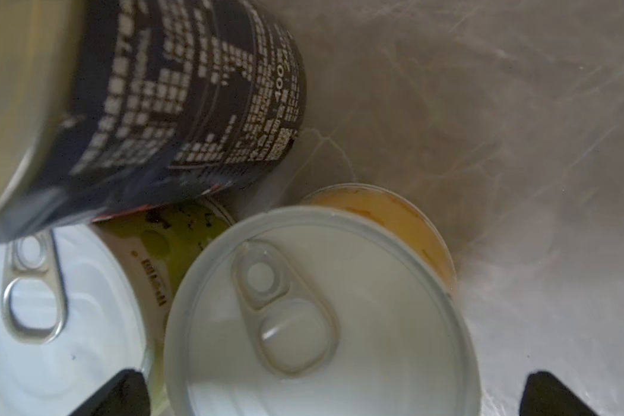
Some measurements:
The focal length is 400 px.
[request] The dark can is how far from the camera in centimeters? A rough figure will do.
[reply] 5 centimetres
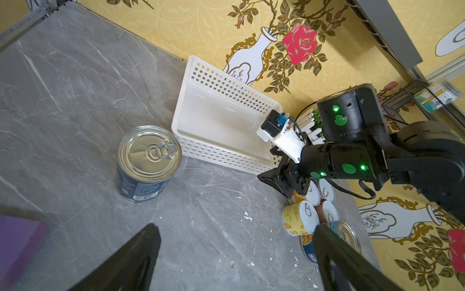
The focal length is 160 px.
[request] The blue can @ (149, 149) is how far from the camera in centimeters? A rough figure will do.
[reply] 24 centimetres
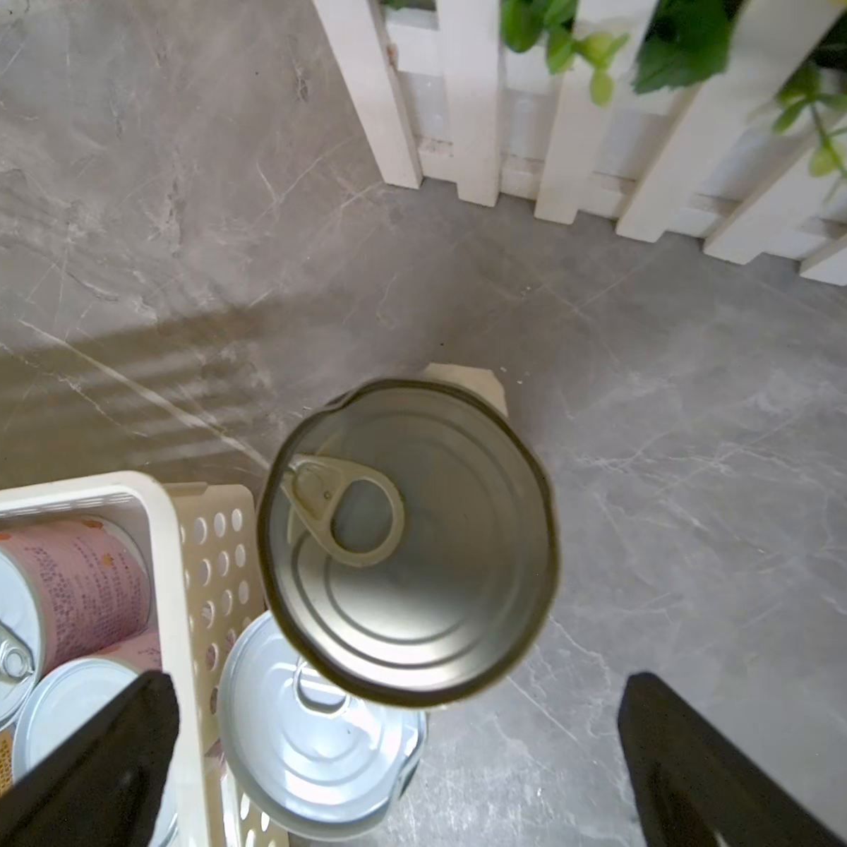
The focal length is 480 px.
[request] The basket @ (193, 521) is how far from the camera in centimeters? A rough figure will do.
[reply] 17 centimetres
